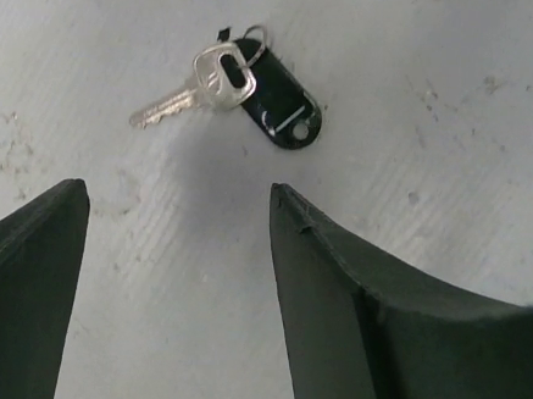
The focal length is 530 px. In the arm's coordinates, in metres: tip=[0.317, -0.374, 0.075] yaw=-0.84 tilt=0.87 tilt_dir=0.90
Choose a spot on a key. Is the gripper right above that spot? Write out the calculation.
Key: at (210, 89)
Going straight down, the gripper lands at: (214, 169)
Gap right in the picture ~ -0.002 m
Gap up in the picture ~ 0.032 m
Picture right, in the arm's axes = (cos(yaw), sin(yaw)) = (cos(-0.84), sin(-0.84)) = (0.667, -0.745)
Picture up, in the arm's axes = (-sin(yaw), cos(yaw)) = (0.745, 0.667)
Move = gap right * picture right + gap up * picture up = -0.002 * (0.667, -0.745) + 0.032 * (0.745, 0.667) = (0.023, 0.023) m
Target = tip + move = (0.317, -0.374) + (0.023, 0.023) = (0.340, -0.351) m
Length of the move = sqrt(0.023**2 + 0.023**2) = 0.033 m
Lined up (within 0.02 m)? 0.033 >= 0.02, so no
